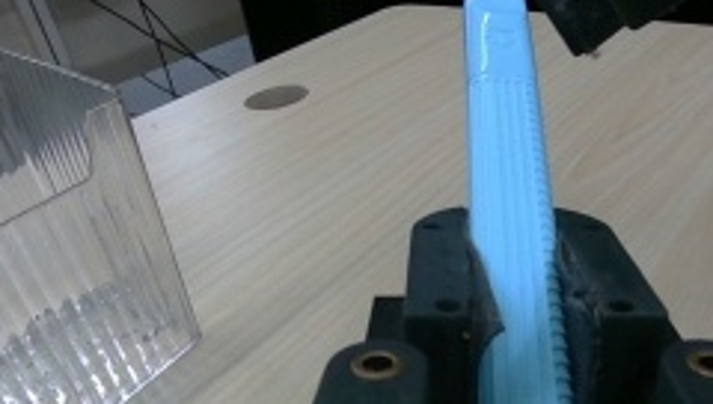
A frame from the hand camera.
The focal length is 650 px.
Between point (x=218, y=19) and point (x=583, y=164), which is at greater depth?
Point (x=218, y=19).
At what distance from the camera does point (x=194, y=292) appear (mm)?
304 millimeters.
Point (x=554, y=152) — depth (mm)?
356 millimeters.
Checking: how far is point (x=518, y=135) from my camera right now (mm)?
92 millimeters.
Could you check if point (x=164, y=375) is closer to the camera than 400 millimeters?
Yes.
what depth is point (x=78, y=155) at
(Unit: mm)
263 millimeters.
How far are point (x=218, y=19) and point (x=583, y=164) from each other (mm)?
1700 millimeters.
